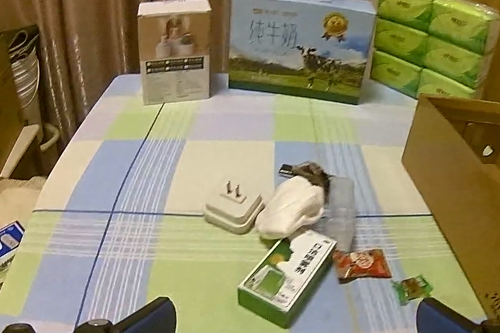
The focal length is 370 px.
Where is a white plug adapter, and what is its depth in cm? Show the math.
Position in the image: (231, 208)
Edges: (210, 195), (254, 219)
Span in pixels = √((254 - 210)² + (219 - 195)²) = 50 px
Actual span ≈ 6.2 cm
Depth = focal length · actual span / span in pixels = 370 · 6.2 / 50 = 45.9 cm
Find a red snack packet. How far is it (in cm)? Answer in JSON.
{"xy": [360, 264], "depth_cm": 40.4}
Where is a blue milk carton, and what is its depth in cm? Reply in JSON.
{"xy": [294, 41], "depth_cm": 64.9}
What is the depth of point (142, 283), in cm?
36.9
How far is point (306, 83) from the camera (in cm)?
70.6
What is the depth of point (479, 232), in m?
0.39
